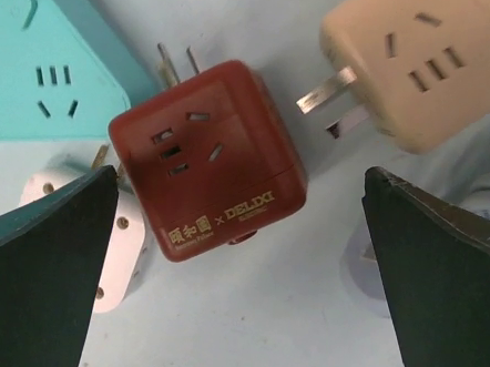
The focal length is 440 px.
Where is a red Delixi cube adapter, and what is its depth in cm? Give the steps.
Location: (206, 151)
Endpoints: (175, 86), (245, 235)
Size in pixels = sqrt((245 - 175)**2 + (235 - 86)**2) = 165 px
Actual size ~ 5.6 cm
Depth = focal length * actual size / size in pixels = 440 * 5.6 / 165 = 14.9 cm
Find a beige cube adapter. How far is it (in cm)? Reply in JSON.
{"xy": [448, 34], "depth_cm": 13.3}
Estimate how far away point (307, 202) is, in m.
0.198
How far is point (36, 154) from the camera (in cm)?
22.0
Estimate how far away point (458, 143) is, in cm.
18.6
